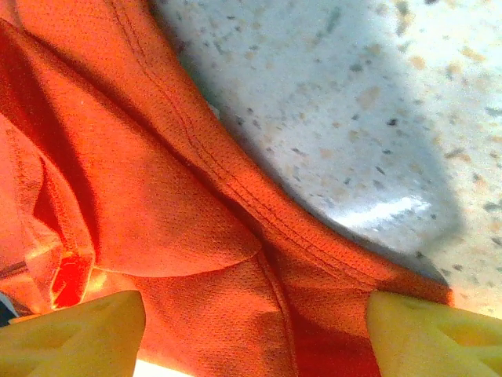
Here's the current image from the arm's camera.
- how far forward must the claw go to be level with the stitched hem at (235,188)
- 16mm
- Q: in the tool frame, how should the end effector translate to align with the stitched hem at (235,188)?
- Left: 6mm; up: 31mm
